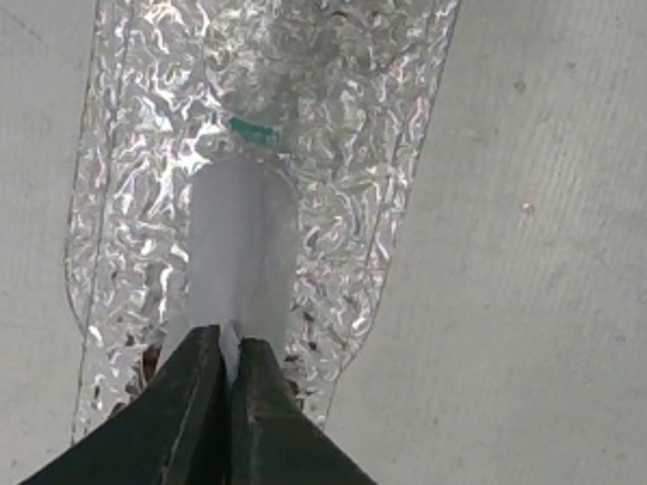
The surface at x=340, y=384 sits 0.33 meters from the camera.
The distance between the camera and the surface at x=306, y=267 comes out to 0.31 meters.
The Euclidean distance from the surface at x=340, y=384 to the surface at x=40, y=382 measures 0.12 meters.
The surface at x=78, y=243 and the surface at x=321, y=349 sit about 0.10 meters from each other.
Relative to the camera, the surface at x=321, y=349 sits at a depth of 0.32 meters.
The depth at the surface at x=591, y=397 is 0.33 meters.
